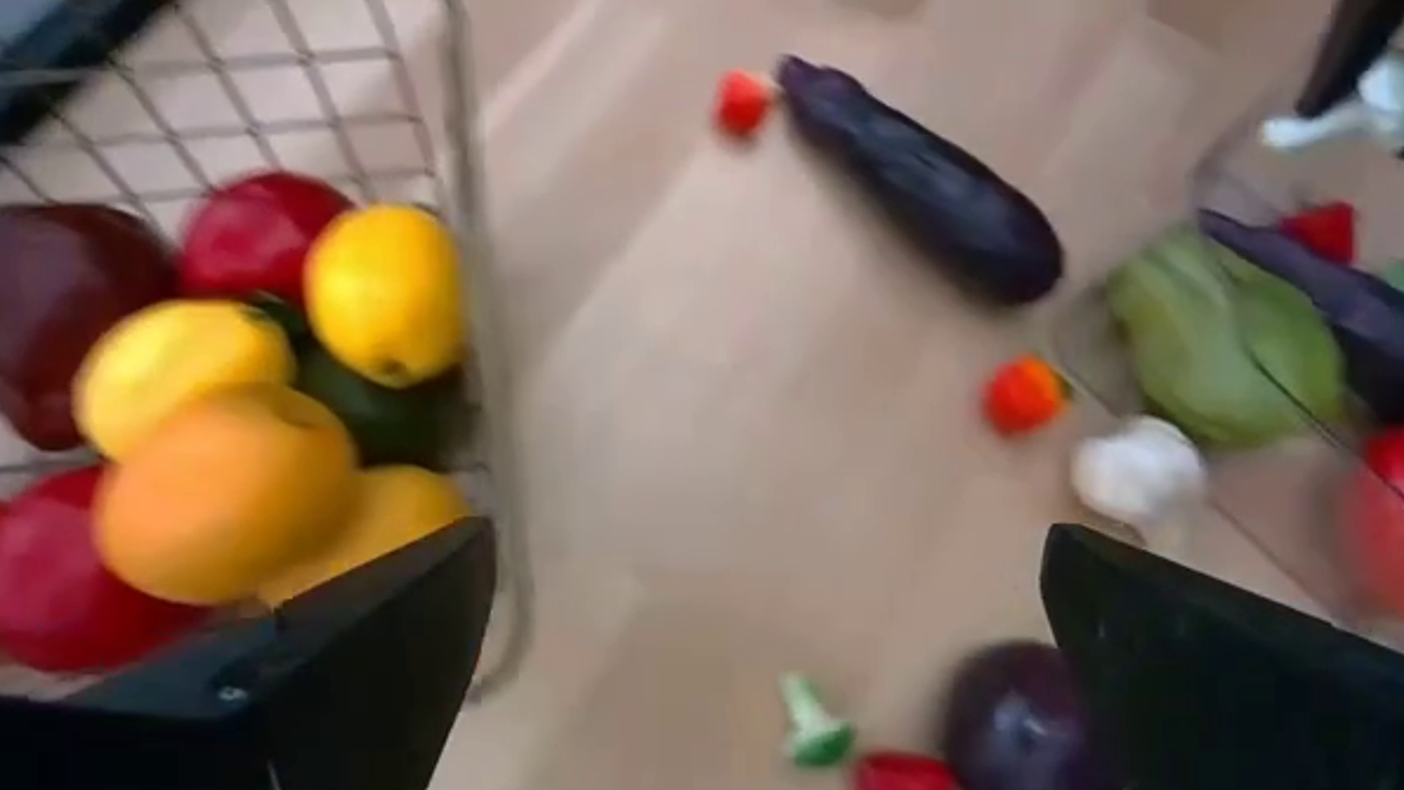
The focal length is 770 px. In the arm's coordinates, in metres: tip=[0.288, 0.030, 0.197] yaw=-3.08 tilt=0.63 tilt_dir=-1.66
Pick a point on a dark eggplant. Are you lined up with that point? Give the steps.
Dark eggplant: pixel (919, 170)
Spot straight below the gripper: (648, 615)
Gap right in the image: about 0.112 m
Gap up in the image: about 0.184 m
Image right, in the arm's axes = (cos(yaw), sin(yaw)) = (cos(-3.08), sin(-3.08)) = (-0.998, -0.062)
Image up, in the arm's axes = (-sin(yaw), cos(yaw)) = (0.062, -0.998)
Move = gap right * image right + gap up * image up = 0.112 * (-0.998, -0.062) + 0.184 * (0.062, -0.998) = (-0.100, -0.191) m
New position = tip + move = (0.288, 0.030) + (-0.100, -0.191) = (0.188, -0.161) m
Length of the move = sqrt((-0.100)^2 + (-0.191)^2) = 0.216 m
Lined up (within 0.02 m)? 0.216 >= 0.02, so no
